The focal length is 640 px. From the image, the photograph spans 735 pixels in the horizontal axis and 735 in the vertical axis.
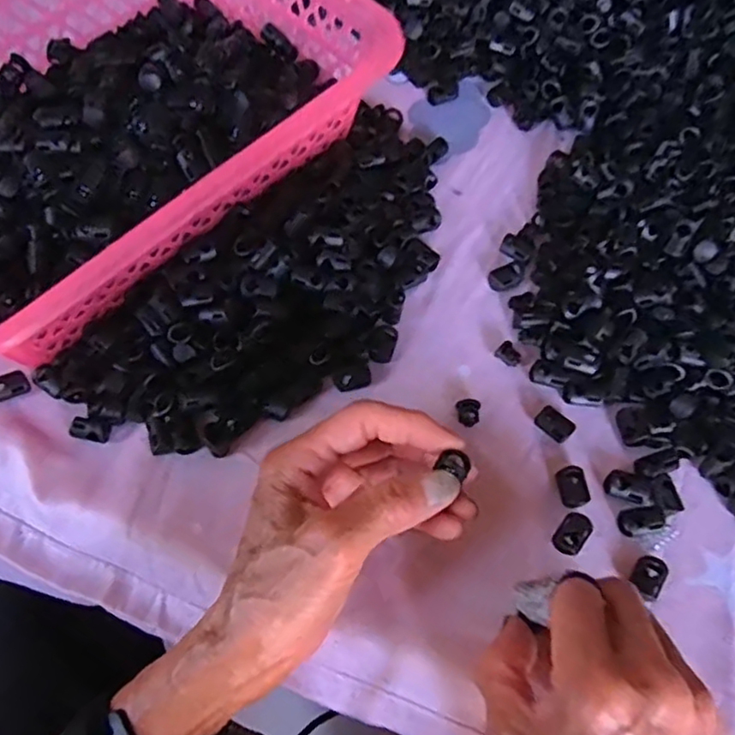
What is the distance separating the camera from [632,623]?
24.2 cm

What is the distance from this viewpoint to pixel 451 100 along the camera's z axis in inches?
18.16

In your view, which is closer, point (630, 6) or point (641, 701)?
point (641, 701)

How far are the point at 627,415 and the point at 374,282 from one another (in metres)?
0.154

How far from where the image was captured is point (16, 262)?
32.4 cm

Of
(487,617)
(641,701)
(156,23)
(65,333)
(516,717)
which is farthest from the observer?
(156,23)

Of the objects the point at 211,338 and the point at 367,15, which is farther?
the point at 367,15

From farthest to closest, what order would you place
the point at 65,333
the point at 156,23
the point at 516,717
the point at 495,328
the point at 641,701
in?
1. the point at 156,23
2. the point at 495,328
3. the point at 65,333
4. the point at 516,717
5. the point at 641,701

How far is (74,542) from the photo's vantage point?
315mm

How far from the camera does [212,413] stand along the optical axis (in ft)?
1.086

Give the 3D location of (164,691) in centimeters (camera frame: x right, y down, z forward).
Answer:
(-8.4, 13.5, 24.9)

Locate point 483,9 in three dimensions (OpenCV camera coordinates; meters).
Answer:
(0.077, -0.244, 0.473)

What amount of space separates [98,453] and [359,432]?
15.5 cm

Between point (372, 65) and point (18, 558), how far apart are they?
330 millimetres

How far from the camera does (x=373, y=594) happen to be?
0.974ft

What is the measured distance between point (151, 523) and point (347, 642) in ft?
0.369

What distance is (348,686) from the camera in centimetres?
30.0

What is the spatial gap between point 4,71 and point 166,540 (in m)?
0.310

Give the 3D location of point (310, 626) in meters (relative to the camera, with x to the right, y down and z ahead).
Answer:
(-0.024, 0.106, 0.250)

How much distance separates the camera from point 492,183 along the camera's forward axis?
0.433 meters

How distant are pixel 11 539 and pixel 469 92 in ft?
1.328

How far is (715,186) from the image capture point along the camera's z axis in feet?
1.290

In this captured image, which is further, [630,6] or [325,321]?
[630,6]
